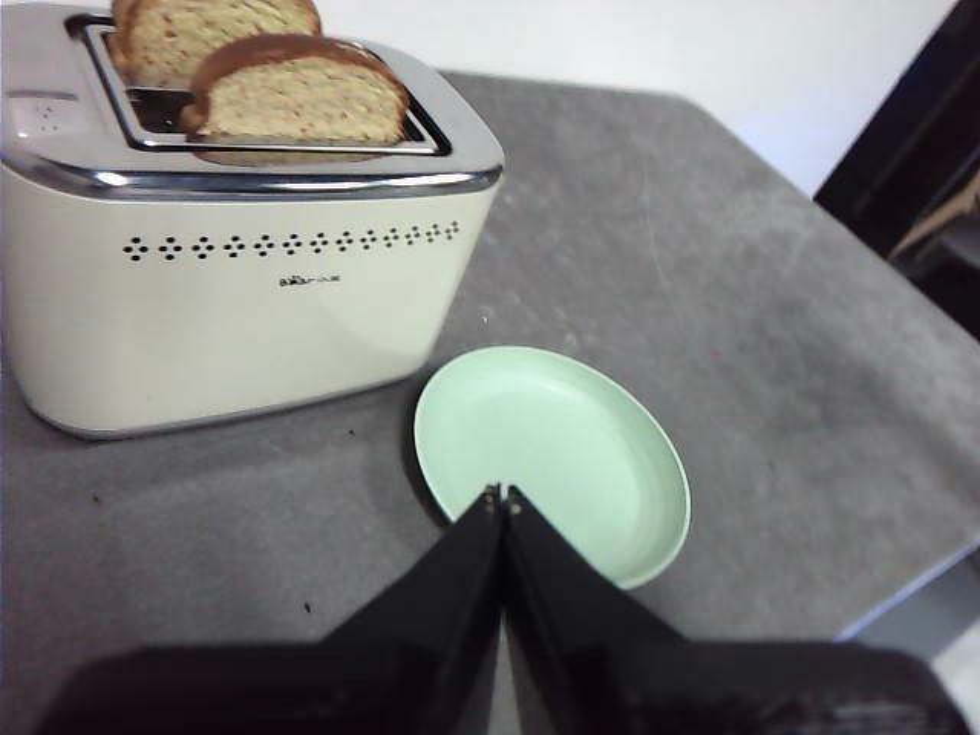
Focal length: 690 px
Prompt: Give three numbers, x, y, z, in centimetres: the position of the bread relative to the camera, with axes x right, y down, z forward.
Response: (-14.3, -16.5, 33.9)

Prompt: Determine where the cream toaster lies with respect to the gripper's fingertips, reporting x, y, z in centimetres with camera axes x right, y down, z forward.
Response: (-13.2, -6.5, 21.0)

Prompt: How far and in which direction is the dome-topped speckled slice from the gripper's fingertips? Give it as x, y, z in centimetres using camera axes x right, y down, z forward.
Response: (-9.2, -15.1, 18.6)

